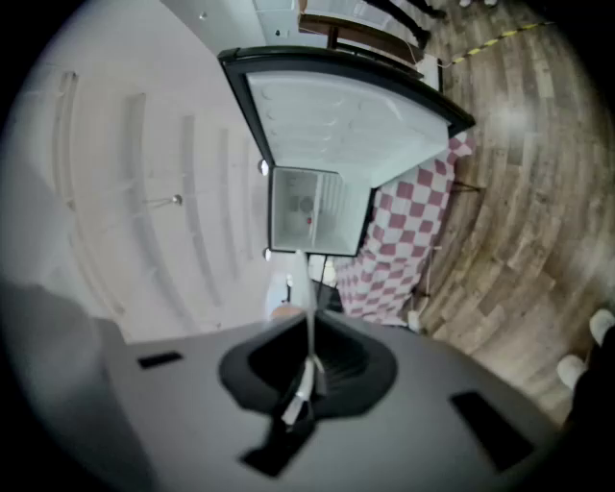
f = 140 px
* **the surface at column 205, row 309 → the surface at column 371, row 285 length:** 4.4 metres
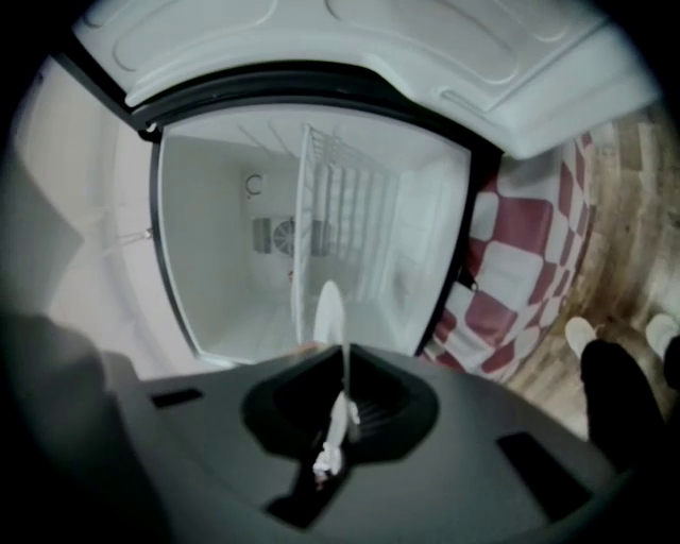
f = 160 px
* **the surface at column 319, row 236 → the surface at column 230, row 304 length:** 0.3 metres
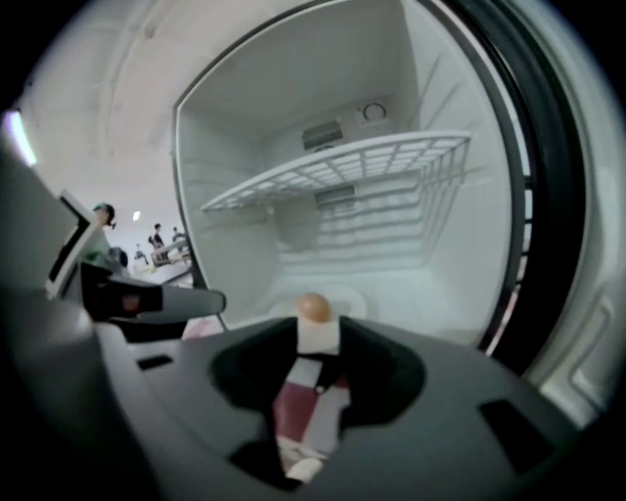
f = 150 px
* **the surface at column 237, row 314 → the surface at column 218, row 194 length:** 0.2 metres
